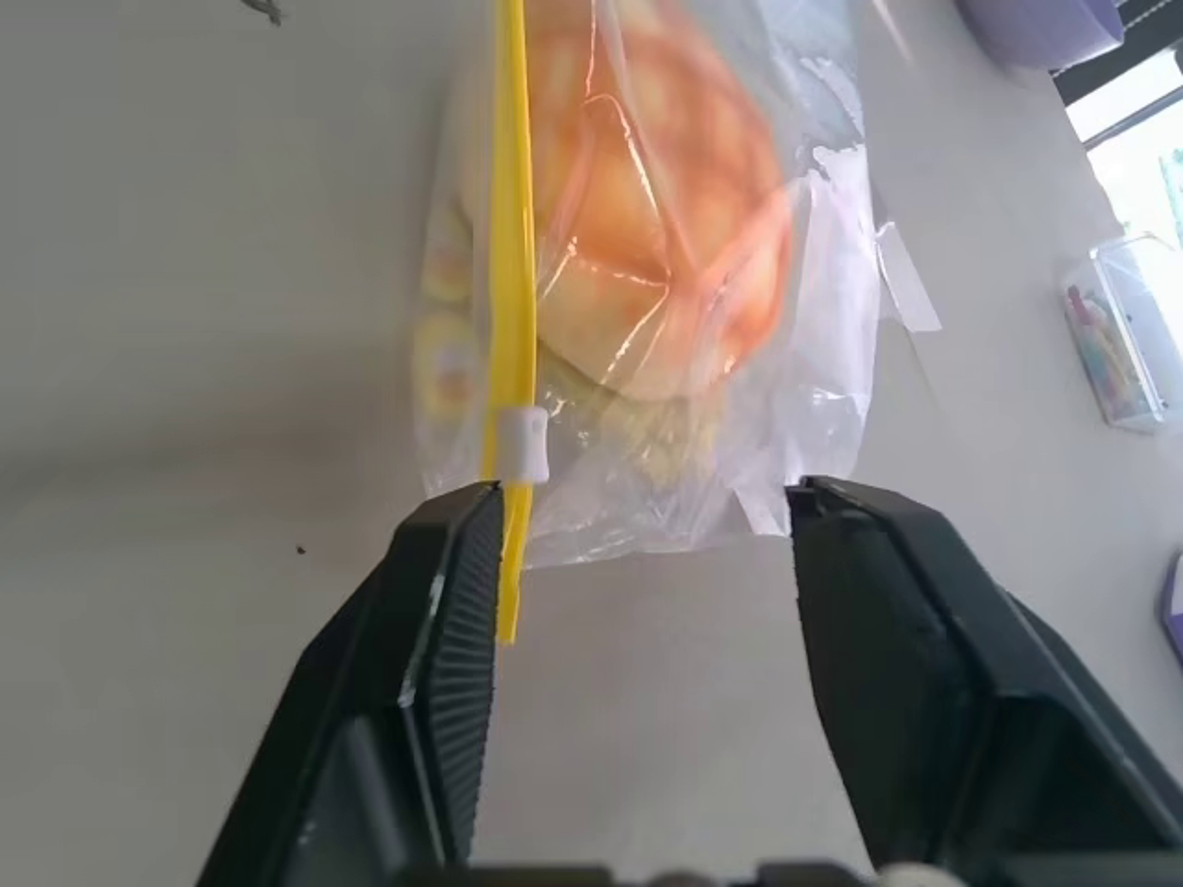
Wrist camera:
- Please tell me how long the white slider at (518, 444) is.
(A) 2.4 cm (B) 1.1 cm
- B
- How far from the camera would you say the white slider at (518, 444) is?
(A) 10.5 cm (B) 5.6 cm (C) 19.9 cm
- A
